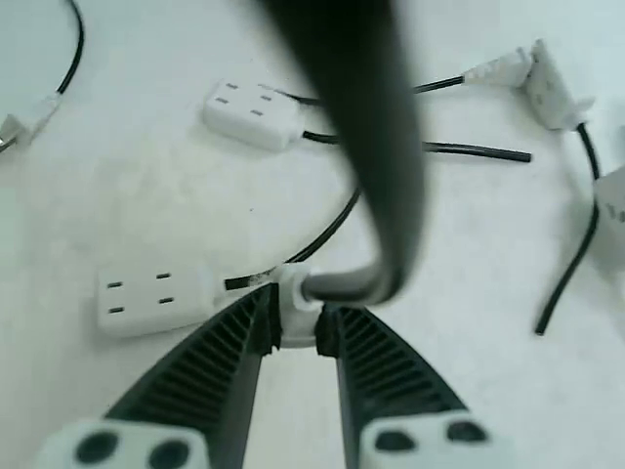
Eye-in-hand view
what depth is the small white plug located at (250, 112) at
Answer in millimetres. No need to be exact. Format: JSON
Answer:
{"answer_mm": 240}
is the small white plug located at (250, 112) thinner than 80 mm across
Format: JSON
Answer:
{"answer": true}
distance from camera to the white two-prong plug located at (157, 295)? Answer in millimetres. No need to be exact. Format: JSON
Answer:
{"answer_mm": 204}
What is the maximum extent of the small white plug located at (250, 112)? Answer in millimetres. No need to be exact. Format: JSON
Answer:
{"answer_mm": 54}
